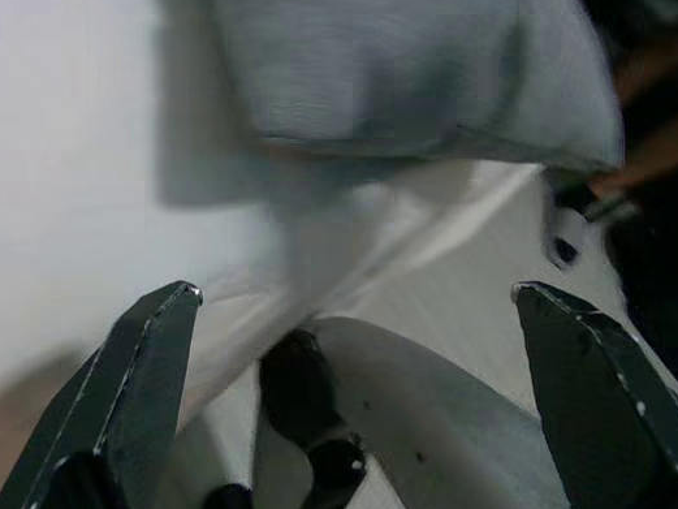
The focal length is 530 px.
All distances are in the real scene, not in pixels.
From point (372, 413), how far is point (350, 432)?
3.4cm

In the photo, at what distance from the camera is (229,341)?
198 millimetres

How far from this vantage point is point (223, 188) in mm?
174

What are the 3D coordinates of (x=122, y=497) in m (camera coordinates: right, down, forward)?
(-0.030, 0.033, 0.072)

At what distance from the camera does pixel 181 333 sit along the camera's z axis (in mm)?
101

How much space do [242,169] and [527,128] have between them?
5.13 inches

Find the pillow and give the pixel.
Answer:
(389, 48)

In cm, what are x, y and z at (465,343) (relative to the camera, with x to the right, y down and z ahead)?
(21.0, 14.8, 90.0)

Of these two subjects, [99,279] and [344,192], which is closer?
[99,279]

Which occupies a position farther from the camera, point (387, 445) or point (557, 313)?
point (387, 445)

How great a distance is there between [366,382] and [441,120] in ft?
0.704

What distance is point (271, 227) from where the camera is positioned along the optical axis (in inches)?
7.48

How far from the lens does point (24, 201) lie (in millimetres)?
129

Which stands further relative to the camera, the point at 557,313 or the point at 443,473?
the point at 443,473

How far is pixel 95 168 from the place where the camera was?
14.5 cm

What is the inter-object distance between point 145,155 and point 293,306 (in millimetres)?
94

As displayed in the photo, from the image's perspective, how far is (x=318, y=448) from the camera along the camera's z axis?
37.9 centimetres

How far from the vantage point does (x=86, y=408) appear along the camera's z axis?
0.230 ft
